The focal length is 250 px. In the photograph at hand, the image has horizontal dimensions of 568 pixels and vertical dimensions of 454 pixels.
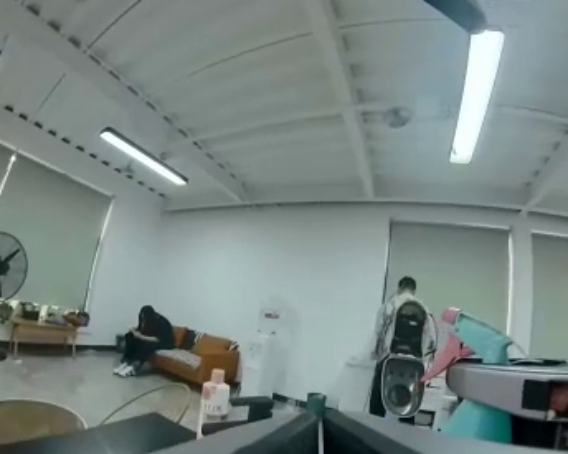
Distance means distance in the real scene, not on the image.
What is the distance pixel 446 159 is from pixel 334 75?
1491 millimetres

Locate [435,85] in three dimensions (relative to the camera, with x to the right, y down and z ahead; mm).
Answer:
(1049, -1088, 1574)

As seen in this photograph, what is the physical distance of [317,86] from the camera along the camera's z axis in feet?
6.325

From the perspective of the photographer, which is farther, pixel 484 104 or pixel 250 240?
pixel 250 240

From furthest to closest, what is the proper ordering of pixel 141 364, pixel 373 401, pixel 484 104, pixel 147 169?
pixel 147 169
pixel 141 364
pixel 373 401
pixel 484 104

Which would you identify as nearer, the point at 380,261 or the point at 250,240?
the point at 380,261

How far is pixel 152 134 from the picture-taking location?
2.472 m

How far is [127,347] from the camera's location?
109.70 inches

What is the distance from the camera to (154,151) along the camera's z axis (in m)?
3.146

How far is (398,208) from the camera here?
2982mm

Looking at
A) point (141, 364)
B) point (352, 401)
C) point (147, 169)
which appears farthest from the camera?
point (147, 169)

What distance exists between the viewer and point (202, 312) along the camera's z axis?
355.7 centimetres

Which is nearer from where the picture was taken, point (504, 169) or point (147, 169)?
point (504, 169)

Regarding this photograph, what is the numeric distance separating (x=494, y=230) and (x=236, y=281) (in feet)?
11.483

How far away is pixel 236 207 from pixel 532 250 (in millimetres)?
4129

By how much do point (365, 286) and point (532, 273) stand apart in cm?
205.8

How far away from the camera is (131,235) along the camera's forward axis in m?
4.062

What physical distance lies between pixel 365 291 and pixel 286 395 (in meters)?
1.657

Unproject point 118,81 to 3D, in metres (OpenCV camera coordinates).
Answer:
(-1.523, -1.389, 2.048)

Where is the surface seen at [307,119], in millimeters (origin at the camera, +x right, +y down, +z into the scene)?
(205, -1000, 2295)

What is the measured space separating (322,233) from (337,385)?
6.323ft

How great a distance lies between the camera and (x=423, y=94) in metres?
1.688

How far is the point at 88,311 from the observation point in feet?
10.624
